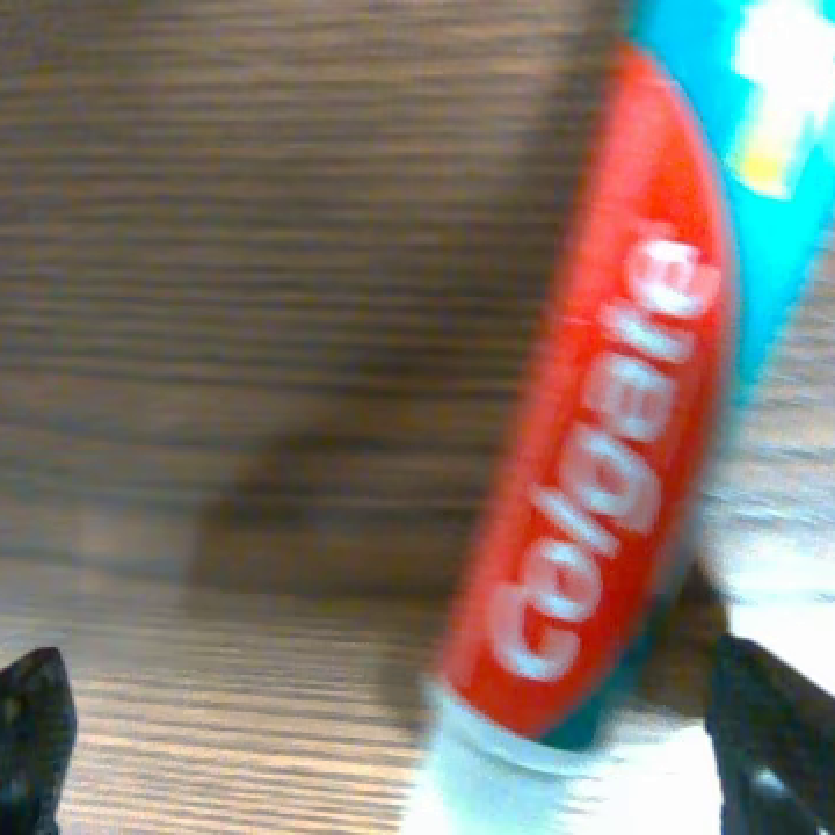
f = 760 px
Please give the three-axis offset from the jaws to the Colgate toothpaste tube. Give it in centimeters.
I'd say 3.7 centimeters to the right, 7.1 centimeters up and 0.5 centimeters forward.
